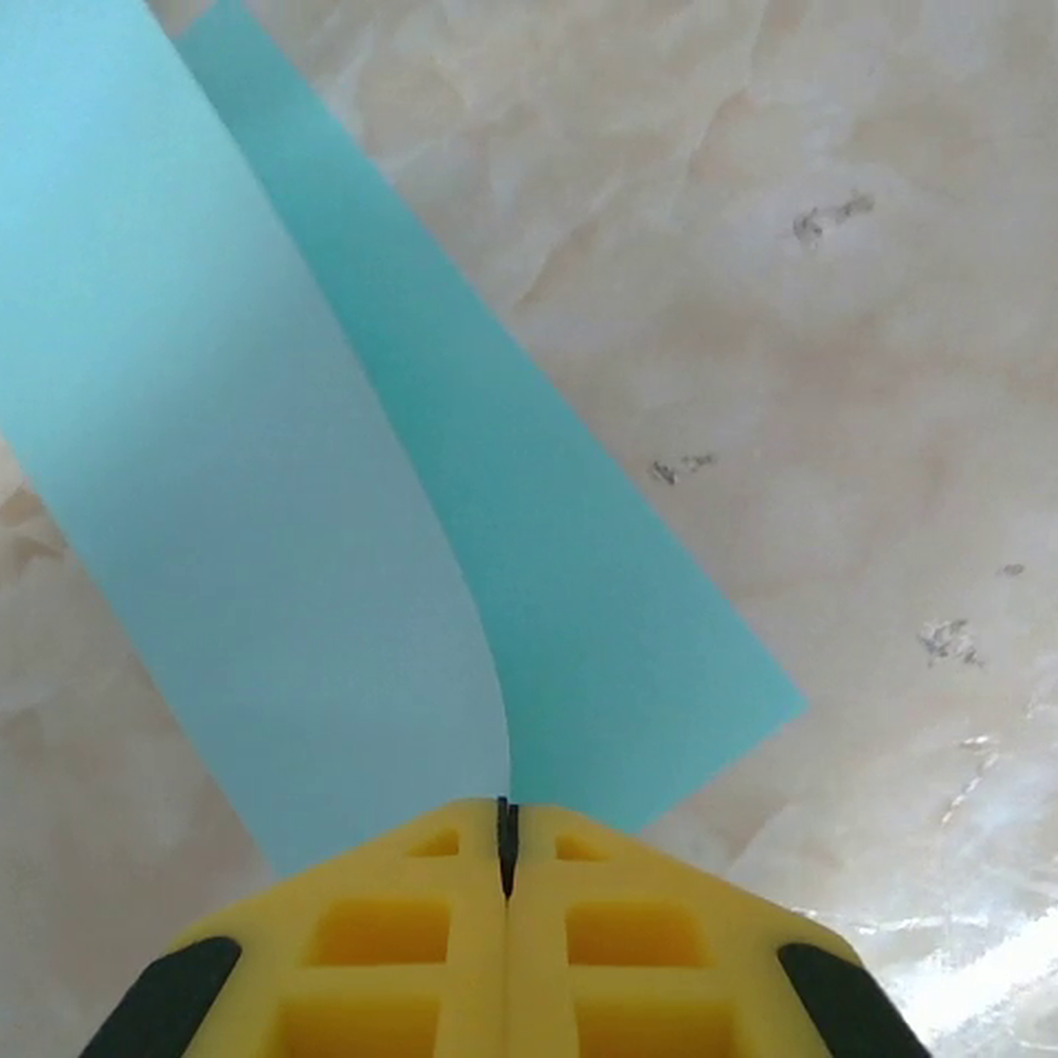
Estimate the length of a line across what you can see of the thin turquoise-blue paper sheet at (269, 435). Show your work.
Real span ~ 10.0 cm
Edges: (95, 577), (461, 280)
Apparent span = sqrt((461 - 95)**2 + (577 - 280)**2) = 471 px
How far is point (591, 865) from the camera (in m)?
0.076
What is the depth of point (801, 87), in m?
0.162
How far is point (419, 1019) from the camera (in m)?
0.059
